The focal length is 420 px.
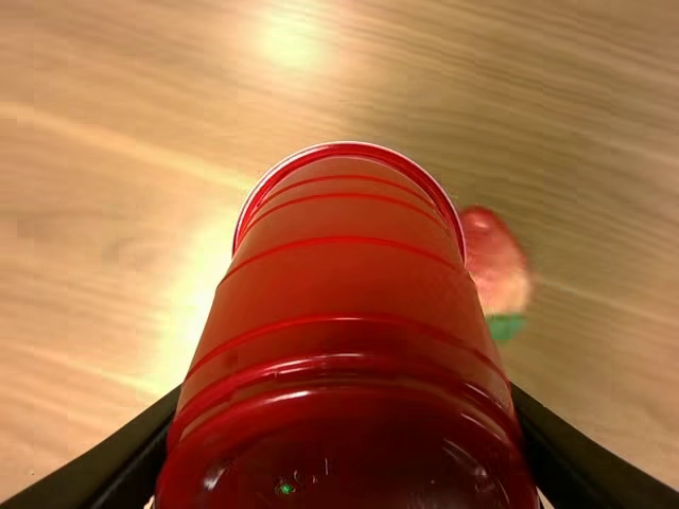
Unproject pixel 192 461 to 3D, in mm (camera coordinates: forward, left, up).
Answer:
(63, 23, -32)

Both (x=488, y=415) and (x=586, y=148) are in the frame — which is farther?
(x=586, y=148)

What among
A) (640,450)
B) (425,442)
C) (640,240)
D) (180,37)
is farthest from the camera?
(640,450)

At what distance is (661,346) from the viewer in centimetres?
30.6

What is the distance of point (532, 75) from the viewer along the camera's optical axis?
0.279 m

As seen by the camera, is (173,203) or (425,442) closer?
(425,442)

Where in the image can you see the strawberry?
(495,271)

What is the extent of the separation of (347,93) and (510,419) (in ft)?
0.822

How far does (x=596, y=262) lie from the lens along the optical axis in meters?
0.297

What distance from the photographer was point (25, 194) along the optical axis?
0.921 ft

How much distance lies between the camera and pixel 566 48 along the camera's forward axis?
277mm

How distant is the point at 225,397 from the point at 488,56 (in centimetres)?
28.8

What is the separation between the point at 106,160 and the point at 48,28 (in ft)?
0.297

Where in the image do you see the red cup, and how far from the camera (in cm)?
(349, 349), 6.2 cm

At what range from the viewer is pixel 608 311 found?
0.301m

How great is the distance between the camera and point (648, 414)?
0.312m

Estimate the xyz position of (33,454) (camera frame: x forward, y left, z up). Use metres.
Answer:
(0.304, 0.229, -0.149)

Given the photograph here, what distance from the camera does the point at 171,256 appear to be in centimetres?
28.9

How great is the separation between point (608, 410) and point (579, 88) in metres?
0.238
